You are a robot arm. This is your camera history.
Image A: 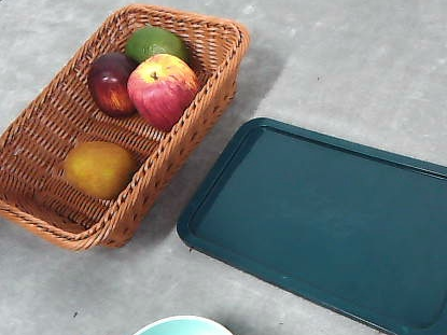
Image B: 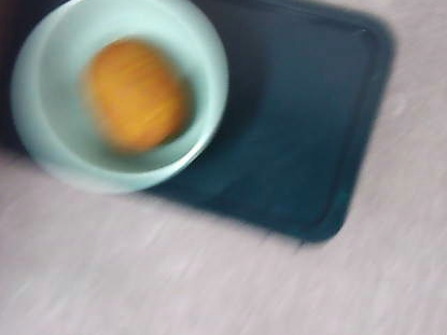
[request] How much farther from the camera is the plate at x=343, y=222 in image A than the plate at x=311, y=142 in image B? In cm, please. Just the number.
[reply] 10.0
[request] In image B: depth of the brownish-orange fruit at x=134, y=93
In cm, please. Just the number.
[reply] 30.5
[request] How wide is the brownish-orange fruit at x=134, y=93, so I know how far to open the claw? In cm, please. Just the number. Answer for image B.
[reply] 6.2
